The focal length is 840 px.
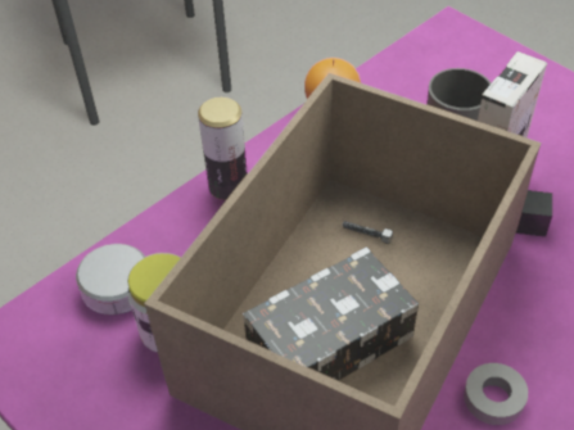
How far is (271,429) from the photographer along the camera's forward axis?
838 millimetres

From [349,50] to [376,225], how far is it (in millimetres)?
1557

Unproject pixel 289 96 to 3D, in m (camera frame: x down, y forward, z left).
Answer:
(-0.332, 2.400, -0.008)

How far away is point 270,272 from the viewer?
1015 millimetres

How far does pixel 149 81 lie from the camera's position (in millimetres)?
2459

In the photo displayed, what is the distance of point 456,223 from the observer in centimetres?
105.5

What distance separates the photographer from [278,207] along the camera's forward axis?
3.221 feet

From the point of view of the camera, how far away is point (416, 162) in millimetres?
1017

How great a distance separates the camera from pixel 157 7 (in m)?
2.702

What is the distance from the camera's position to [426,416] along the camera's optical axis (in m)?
0.878

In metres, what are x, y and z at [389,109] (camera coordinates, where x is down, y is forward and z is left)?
(-0.122, 0.982, -0.119)

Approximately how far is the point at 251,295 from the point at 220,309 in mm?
69

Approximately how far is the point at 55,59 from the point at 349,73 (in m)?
1.595

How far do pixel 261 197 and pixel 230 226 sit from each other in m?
0.065
